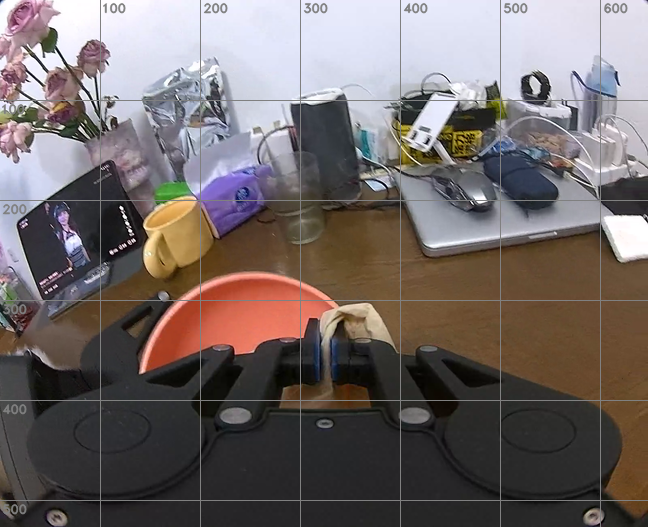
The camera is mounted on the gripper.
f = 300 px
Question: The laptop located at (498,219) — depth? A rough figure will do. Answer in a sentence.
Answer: The picture puts the laptop located at (498,219) at a depth of 337 millimeters.

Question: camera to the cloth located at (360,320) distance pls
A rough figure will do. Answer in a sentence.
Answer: The estimated depth of the cloth located at (360,320) from the camera is 125 millimeters.

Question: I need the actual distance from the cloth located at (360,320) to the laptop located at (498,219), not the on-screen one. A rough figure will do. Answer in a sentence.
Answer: The direct distance between the cloth located at (360,320) and the laptop located at (498,219) works out to 304 millimeters.

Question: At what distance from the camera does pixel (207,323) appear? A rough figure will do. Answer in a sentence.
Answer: In this image, the depth of pixel (207,323) is roughly 166 millimeters.

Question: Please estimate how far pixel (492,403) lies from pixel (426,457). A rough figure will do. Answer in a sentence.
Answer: The 3D distance between pixel (492,403) and pixel (426,457) comes to 22 millimeters.

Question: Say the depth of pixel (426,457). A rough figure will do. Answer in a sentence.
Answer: Looking through the camera, pixel (426,457) is about 44 millimeters away.

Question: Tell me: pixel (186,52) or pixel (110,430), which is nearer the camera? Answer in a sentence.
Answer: Between pixel (186,52) and pixel (110,430), the one closer to the camera is pixel (110,430).

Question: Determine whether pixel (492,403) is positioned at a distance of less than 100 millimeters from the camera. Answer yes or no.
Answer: Yes.

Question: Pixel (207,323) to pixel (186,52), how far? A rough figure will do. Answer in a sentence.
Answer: The segment joining pixel (207,323) and pixel (186,52) has a length of 636 millimeters.

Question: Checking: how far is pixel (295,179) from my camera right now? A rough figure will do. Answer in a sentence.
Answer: The estimated depth of pixel (295,179) from the camera is 362 millimeters.

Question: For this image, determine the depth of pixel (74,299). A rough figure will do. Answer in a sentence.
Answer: In camera coordinates, pixel (74,299) has a depth of 410 millimeters.

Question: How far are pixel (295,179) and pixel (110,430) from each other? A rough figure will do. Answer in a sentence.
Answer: The distance separating pixel (295,179) and pixel (110,430) is roughly 346 millimeters.

